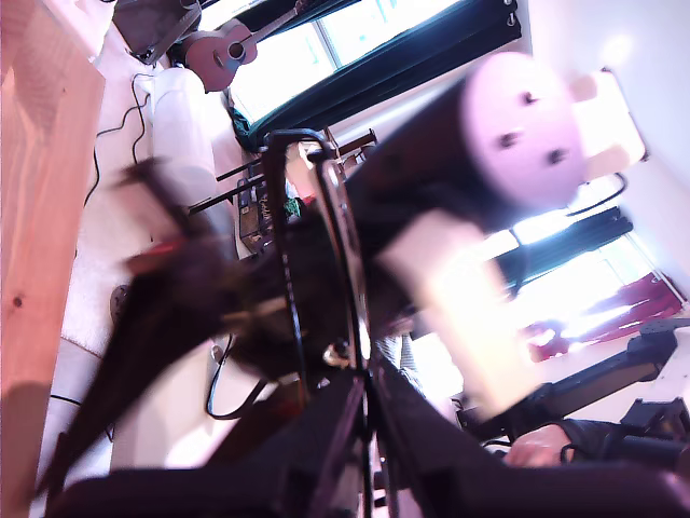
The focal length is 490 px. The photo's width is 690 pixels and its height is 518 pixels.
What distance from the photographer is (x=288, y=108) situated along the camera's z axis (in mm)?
3813

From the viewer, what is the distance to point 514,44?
12.302 feet

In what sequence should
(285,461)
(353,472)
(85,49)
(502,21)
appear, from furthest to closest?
(502,21), (85,49), (353,472), (285,461)

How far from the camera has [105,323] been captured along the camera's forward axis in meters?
1.475

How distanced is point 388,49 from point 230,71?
1.282m

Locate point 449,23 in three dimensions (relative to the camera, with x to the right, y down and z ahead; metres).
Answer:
(0.711, -1.780, 3.613)

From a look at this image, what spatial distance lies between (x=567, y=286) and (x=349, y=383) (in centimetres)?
350.2

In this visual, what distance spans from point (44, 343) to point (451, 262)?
0.265 m

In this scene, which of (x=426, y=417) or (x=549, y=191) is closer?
(x=426, y=417)

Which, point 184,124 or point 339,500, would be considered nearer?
point 339,500

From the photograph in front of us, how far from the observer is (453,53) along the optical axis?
3.728 m

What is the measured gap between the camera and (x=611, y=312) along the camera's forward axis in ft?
10.281

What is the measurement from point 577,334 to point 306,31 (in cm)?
303.1

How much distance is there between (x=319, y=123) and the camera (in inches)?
153.69

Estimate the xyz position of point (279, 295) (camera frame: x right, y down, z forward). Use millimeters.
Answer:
(-29, 12, 191)

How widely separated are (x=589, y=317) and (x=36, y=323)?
11.009 feet

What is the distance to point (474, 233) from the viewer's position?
167mm

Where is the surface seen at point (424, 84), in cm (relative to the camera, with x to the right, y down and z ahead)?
(56.6, -142.1, 385.9)

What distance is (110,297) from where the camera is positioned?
5.066 feet

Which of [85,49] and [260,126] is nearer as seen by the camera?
[85,49]

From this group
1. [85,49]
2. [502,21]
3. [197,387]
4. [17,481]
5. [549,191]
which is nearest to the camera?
[549,191]

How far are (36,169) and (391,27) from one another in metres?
4.012

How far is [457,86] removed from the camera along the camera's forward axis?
0.174 metres
